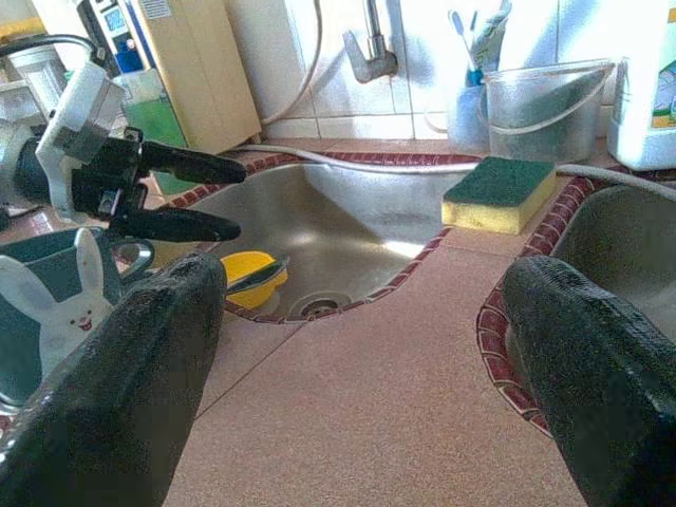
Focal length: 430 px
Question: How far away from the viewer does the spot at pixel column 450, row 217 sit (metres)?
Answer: Around 0.363 m.

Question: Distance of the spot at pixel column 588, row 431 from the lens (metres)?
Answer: Around 0.068 m.

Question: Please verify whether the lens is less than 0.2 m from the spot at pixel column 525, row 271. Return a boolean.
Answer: True

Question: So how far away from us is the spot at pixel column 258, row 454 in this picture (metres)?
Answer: Around 0.203 m.

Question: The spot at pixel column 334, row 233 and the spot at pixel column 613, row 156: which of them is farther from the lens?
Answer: The spot at pixel column 334, row 233.

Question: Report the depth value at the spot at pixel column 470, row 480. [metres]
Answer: Around 0.171 m.

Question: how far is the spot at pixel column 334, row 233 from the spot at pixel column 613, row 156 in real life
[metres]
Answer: Around 0.399 m.

